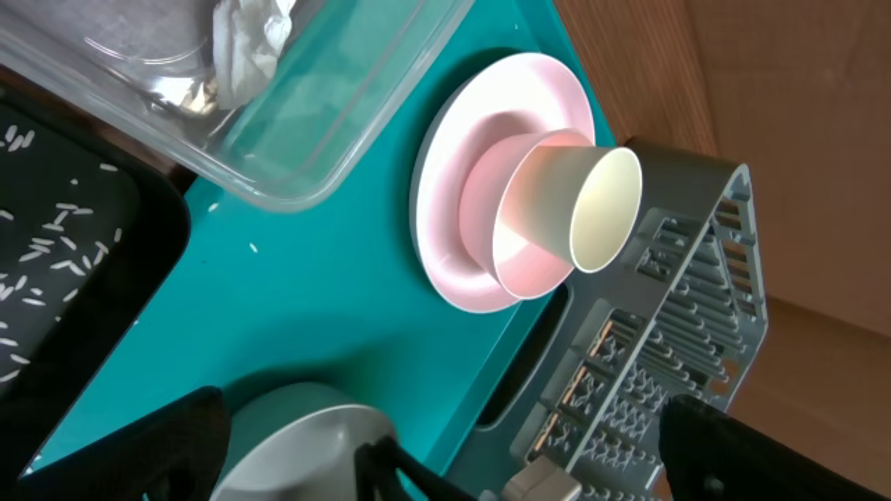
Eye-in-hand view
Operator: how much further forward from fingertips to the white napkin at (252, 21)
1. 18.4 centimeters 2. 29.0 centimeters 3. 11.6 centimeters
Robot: 3.
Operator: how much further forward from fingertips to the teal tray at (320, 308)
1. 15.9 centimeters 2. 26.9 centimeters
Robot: 1.
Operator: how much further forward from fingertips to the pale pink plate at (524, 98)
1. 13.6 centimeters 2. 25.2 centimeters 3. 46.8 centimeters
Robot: 2.
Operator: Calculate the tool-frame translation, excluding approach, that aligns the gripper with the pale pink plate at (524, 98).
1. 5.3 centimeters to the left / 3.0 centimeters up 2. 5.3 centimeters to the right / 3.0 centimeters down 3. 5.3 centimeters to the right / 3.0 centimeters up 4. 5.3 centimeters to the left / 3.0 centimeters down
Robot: 3.
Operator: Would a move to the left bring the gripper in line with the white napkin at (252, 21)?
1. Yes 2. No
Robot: 1.
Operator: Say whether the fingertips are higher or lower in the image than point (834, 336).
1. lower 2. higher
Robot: 1.
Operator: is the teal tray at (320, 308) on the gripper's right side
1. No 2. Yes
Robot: 1.
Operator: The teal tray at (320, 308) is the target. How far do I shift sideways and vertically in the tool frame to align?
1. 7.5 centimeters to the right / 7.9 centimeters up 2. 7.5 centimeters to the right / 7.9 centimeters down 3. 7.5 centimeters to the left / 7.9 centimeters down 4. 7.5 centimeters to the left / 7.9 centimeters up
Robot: 3.
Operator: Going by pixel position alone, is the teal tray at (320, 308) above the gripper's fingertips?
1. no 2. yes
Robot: 2.
